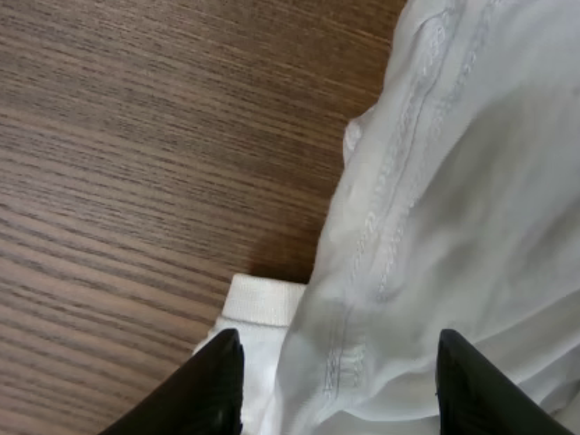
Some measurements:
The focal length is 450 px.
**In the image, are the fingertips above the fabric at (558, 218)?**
no

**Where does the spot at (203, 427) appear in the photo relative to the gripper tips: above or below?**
below

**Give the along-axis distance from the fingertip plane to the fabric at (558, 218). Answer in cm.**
5.1 cm

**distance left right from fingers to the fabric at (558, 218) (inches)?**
right: 2.6 in

